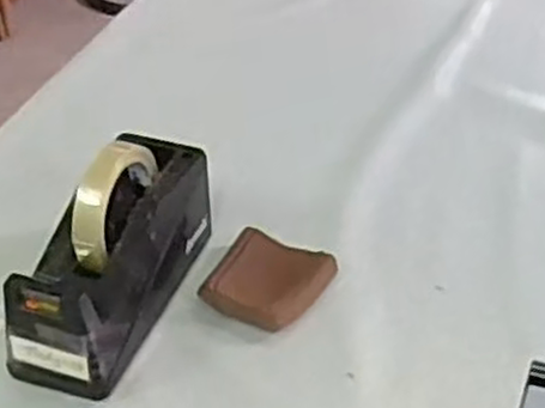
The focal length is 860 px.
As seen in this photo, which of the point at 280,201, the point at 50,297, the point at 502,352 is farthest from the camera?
the point at 280,201

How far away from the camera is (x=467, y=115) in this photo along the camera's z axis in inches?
35.75

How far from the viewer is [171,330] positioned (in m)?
0.659

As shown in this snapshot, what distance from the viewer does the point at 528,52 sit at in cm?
109.3

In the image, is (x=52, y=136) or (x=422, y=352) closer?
(x=422, y=352)

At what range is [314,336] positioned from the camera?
0.661 m

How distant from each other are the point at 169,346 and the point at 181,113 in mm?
388

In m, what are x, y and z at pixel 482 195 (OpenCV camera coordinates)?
(0.197, -0.008, 0.805)

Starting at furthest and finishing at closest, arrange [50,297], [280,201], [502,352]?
[280,201]
[502,352]
[50,297]

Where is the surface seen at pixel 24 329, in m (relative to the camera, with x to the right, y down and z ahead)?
(-0.168, 0.086, 0.591)

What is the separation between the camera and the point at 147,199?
25.32 inches

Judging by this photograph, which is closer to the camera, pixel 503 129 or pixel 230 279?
pixel 230 279

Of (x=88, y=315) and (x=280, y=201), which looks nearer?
(x=88, y=315)

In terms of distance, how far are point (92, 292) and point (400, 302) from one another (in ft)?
0.821

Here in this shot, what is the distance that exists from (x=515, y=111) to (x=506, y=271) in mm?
274

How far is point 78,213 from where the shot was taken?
24.40 inches

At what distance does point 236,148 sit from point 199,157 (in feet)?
0.691

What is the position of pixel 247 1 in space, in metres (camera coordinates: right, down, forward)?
(-0.033, -0.276, 1.211)

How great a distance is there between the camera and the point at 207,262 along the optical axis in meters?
0.734

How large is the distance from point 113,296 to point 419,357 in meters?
0.233

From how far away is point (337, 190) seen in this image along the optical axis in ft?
2.665

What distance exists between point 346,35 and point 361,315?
1.879 ft

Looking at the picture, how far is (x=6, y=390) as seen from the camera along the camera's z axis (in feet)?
2.047
